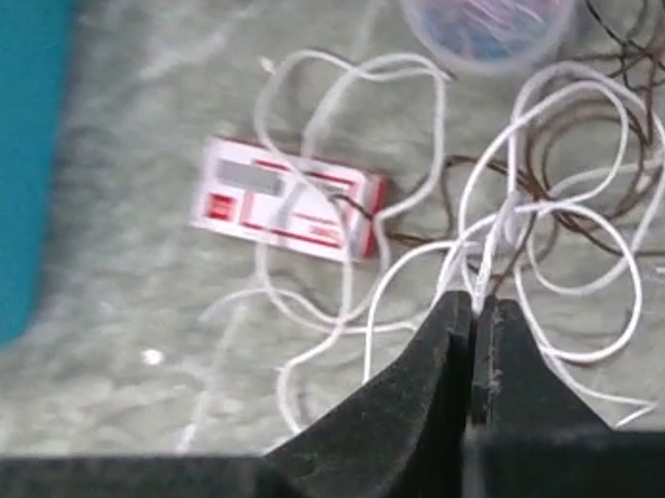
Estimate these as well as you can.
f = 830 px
Query: Okay, the spot at pixel 614,182 versus the spot at pixel 94,424: which one's closer to the camera?
Result: spot at pixel 614,182
Query: The spot at pixel 642,4: less than 700 mm from camera?
Result: Yes
Query: camera to the spot at pixel 598,408 distance pls
Give it in millimeters.
Result: 312
